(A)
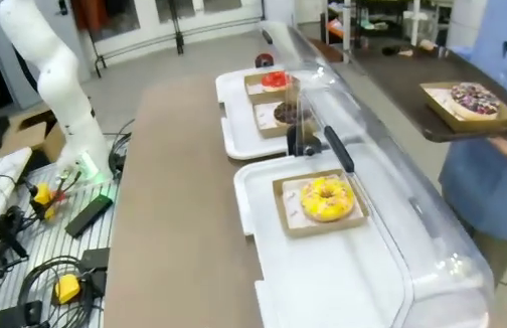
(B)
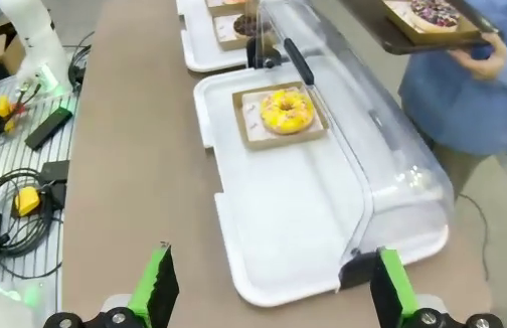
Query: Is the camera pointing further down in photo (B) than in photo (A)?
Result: yes
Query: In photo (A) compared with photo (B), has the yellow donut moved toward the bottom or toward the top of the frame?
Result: toward the bottom
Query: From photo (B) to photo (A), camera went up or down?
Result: up
